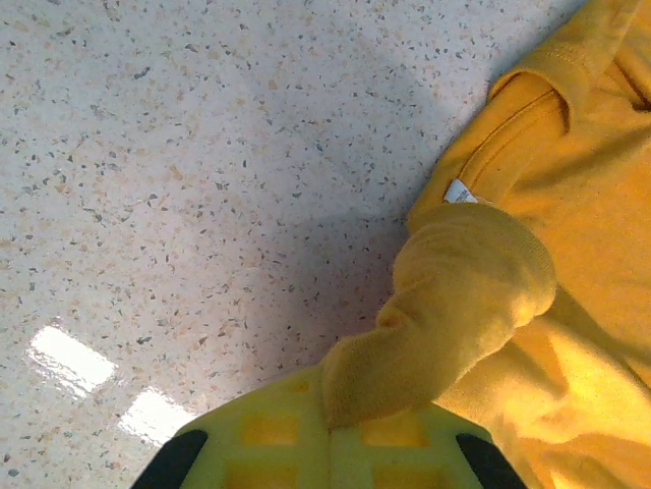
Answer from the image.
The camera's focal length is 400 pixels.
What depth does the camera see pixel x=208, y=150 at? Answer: Roughly 0.181 m.
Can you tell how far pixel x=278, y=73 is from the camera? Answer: Somewhere near 0.186 m.
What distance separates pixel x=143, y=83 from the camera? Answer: About 0.173 m from the camera.
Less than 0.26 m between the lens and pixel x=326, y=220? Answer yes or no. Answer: Yes
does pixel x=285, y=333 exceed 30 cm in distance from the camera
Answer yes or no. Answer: No
